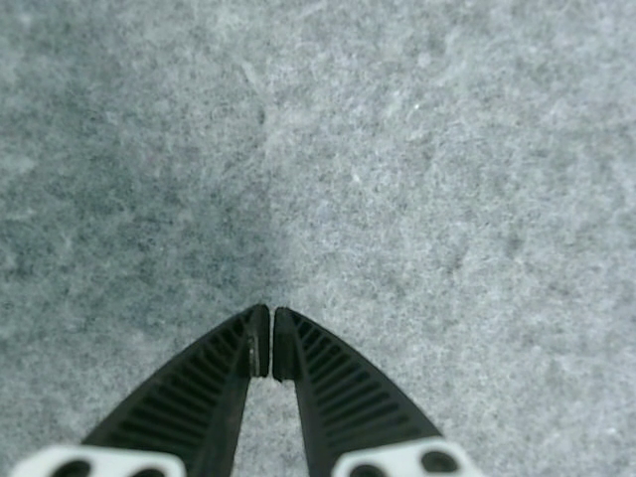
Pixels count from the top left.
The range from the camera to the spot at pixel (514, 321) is 133 millimetres.
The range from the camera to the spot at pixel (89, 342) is 142 millimetres.
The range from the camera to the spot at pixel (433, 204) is 132 millimetres.
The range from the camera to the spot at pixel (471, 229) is 132 millimetres.
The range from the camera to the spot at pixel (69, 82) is 137 millimetres.
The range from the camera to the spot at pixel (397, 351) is 136 millimetres.
